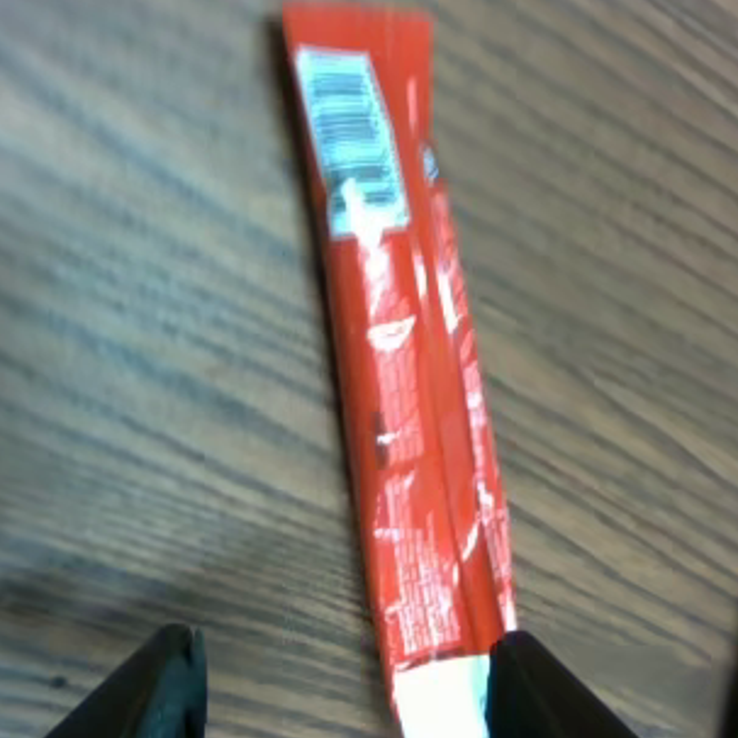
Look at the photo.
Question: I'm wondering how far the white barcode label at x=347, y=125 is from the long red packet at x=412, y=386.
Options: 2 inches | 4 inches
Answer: 2 inches

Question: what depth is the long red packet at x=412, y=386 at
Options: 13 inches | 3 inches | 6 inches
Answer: 6 inches

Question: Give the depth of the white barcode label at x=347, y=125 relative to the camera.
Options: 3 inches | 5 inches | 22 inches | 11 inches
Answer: 5 inches

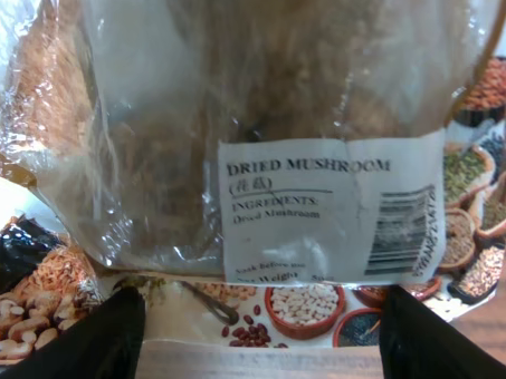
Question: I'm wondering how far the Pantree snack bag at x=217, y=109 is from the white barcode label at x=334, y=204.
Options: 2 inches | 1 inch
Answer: 1 inch

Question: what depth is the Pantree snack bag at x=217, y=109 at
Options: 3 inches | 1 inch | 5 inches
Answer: 3 inches

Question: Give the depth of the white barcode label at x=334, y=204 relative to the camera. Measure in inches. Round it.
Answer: 3 inches

